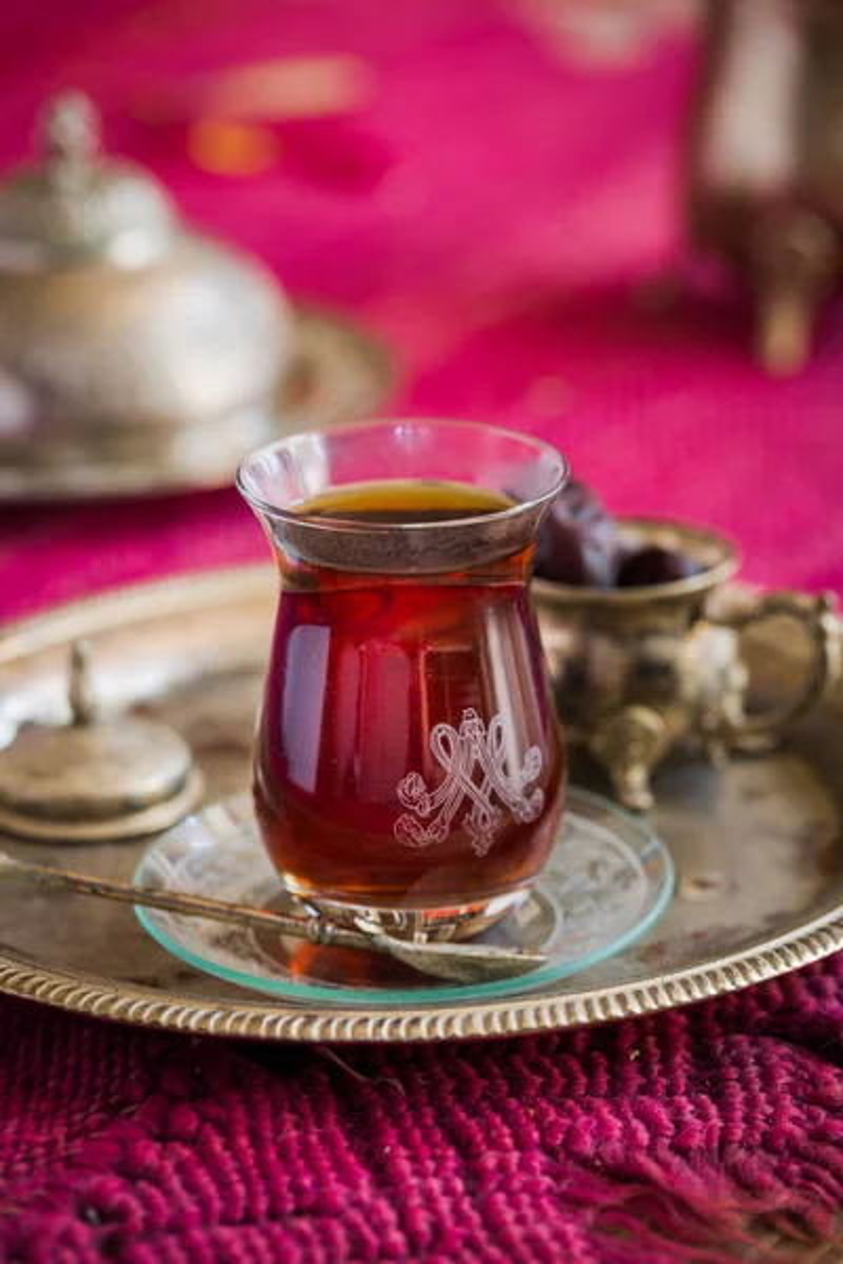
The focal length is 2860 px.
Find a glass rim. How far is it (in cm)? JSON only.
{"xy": [390, 426], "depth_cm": 57.3}
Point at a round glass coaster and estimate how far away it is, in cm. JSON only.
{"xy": [553, 919], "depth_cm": 54.8}
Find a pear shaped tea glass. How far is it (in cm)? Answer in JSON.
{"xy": [407, 675], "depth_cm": 52.2}
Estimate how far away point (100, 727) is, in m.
0.619
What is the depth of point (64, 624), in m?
0.686
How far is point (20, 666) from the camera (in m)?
0.666
